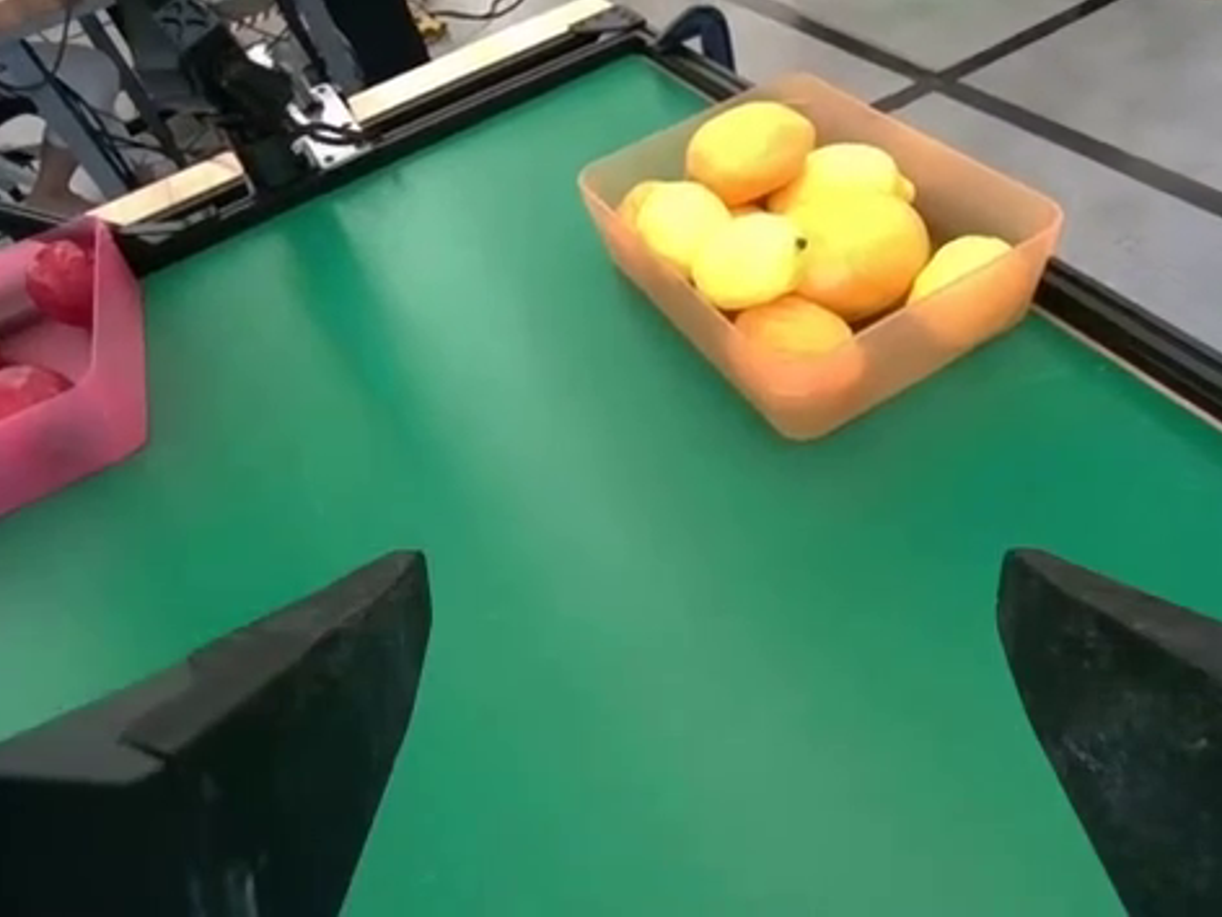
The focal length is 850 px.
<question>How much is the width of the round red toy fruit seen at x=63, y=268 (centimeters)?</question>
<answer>5.3 centimeters</answer>
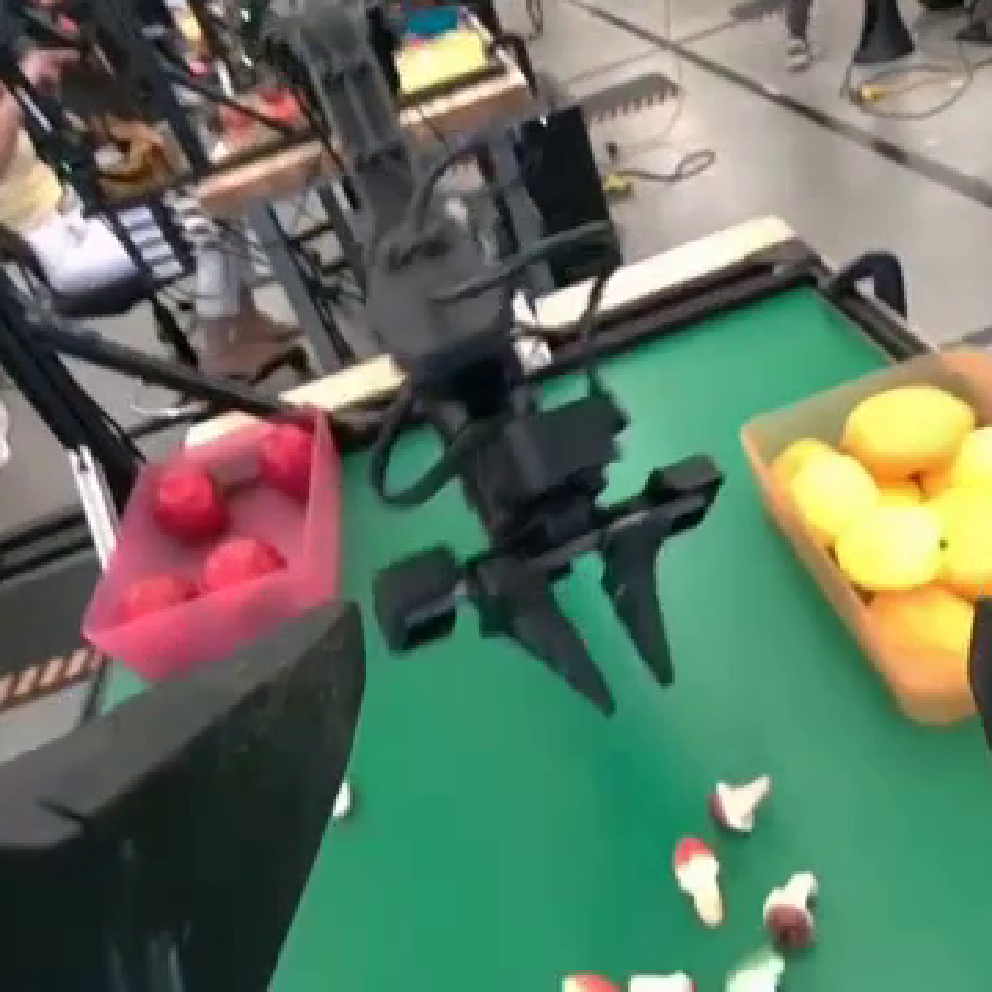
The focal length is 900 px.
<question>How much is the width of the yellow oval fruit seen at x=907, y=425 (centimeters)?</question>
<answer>7.6 centimeters</answer>
